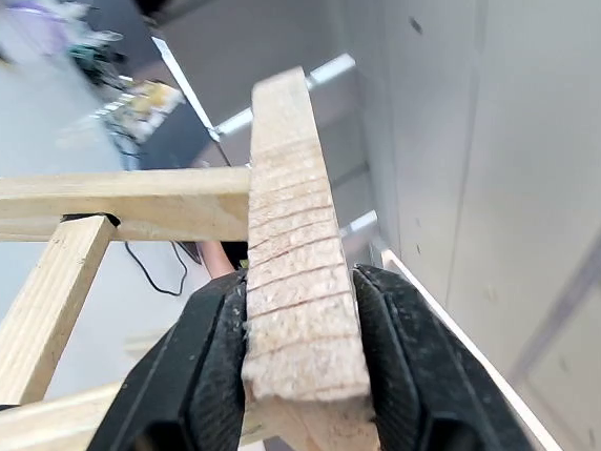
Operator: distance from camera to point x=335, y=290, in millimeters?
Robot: 72 mm
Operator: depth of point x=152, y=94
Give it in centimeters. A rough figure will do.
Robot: 97 cm
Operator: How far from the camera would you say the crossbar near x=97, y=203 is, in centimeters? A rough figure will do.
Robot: 16 cm
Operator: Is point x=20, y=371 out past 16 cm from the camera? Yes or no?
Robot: no
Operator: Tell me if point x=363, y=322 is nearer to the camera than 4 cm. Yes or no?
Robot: no
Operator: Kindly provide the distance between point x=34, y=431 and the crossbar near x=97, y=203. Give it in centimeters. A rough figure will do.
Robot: 11 cm
